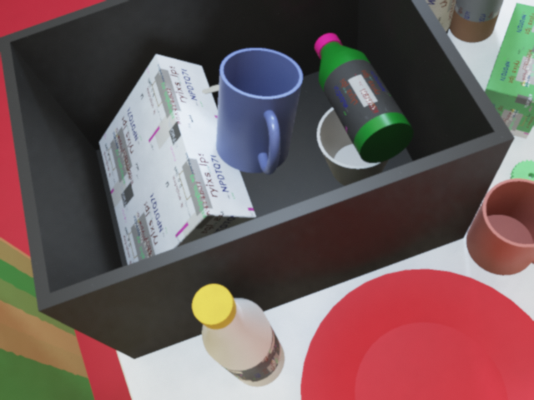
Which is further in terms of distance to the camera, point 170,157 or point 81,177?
point 81,177

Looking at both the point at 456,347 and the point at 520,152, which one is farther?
the point at 520,152

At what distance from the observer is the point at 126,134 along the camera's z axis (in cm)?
65.8

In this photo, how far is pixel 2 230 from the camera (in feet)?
4.76

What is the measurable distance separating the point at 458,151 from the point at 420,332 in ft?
0.78

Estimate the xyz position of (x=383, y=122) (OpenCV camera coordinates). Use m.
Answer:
(0.115, -0.076, 0.554)

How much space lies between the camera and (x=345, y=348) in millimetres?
600

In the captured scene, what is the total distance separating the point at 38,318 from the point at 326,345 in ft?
2.51

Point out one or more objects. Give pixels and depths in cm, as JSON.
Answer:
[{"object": "bottle", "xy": [361, 102], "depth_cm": 57.3}, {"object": "box", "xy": [170, 163], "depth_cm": 57.9}]

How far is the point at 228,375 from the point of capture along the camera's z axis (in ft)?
2.02

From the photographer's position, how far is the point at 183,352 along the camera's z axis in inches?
24.85

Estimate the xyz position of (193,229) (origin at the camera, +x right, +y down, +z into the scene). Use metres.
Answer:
(-0.070, 0.029, 0.542)

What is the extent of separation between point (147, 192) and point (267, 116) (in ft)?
0.60

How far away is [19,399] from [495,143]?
0.84 metres

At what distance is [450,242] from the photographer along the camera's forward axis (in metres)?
0.64

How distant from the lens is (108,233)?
2.202 ft

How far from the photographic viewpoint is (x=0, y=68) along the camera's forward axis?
1.69 meters

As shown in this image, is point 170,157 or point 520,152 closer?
point 170,157
